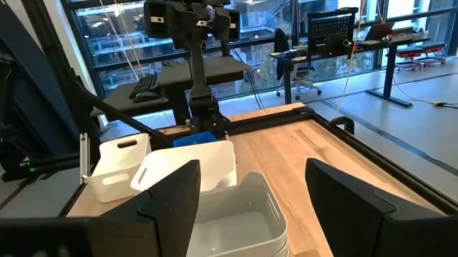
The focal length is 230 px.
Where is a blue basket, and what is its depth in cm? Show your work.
Position in the image: (197, 136)
Endpoints: (173, 142), (213, 136)
Span in the image = sqrt((213 - 173)^2 + (142 - 136)^2) = 40 px
Actual span ≈ 11.8 cm
Distance from the camera = focal length * actual span / span in the image = 230 * 11.8 / 40 = 67.8 cm
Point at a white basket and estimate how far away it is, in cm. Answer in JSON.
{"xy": [124, 150], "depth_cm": 67.7}
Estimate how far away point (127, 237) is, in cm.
4.5
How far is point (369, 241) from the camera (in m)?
0.064
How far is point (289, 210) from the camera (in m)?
0.454
